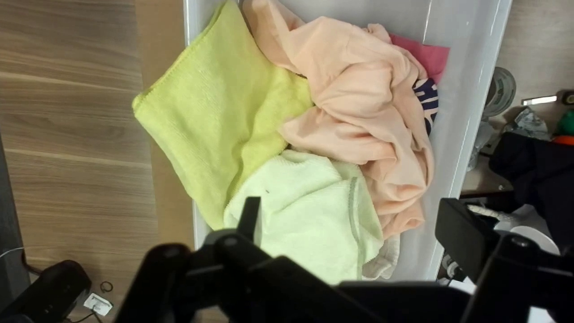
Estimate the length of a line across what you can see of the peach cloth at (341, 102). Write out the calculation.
True span ~ 13.4 cm
Edges: (297, 147), (398, 46)
Apparent span = sqrt((398 - 297)**2 + (147 - 46)**2) = 143 px
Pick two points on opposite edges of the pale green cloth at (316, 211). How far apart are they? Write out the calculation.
True span ~ 15.5 cm
Edges: (247, 178), (382, 243)
Apparent span = sqrt((382 - 247)**2 + (243 - 178)**2) = 150 px
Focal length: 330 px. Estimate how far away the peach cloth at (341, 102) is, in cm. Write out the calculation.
Depth = focal length * true span / apparent span = 330 * 13.4 / 143 = 30.9 cm
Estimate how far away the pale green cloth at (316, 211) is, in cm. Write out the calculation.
Depth = focal length * true span / apparent span = 330 * 15.5 / 150 = 34.1 cm
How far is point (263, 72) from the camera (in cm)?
35.7
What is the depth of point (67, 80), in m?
0.653
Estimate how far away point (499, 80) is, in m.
0.599
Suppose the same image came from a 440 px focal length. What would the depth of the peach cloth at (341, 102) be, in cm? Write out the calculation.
Depth = focal length * true span / apparent span = 440 * 13.4 / 143 = 41.2 cm
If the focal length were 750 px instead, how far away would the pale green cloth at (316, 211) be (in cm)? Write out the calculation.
Depth = focal length * true span / apparent span = 750 * 15.5 / 150 = 77.5 cm
